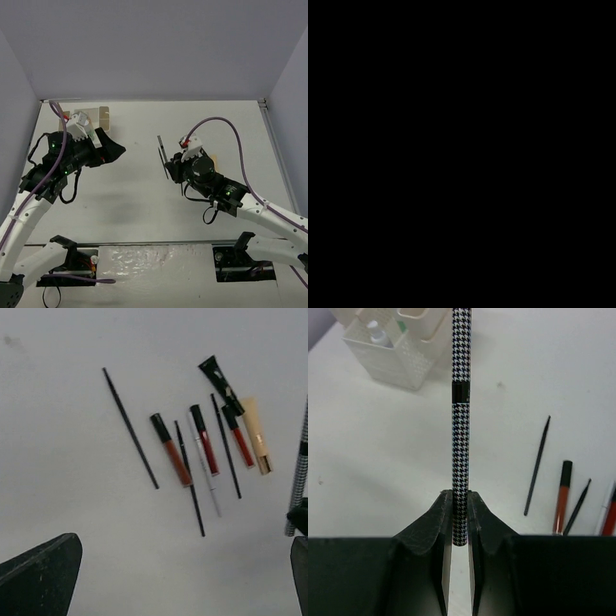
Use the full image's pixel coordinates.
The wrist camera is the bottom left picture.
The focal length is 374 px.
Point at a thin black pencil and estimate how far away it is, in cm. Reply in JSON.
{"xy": [130, 428], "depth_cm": 45.8}
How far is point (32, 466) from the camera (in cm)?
38.2
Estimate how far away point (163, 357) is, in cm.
51.1
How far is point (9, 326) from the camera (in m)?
0.389
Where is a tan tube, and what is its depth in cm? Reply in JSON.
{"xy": [256, 436], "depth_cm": 58.9}
